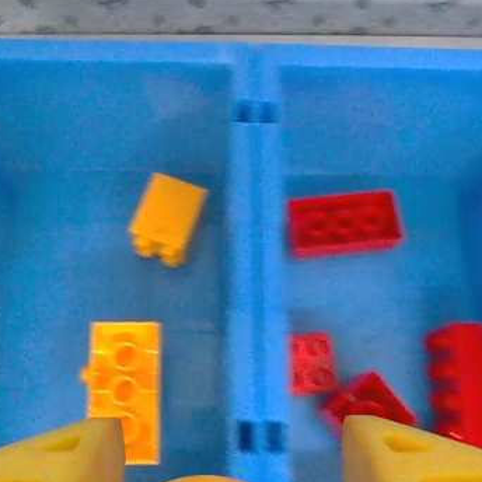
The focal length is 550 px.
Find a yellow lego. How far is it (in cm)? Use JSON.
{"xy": [168, 210], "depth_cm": 30.9}
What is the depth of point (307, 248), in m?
0.316
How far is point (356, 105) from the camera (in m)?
0.279
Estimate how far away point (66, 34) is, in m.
0.407
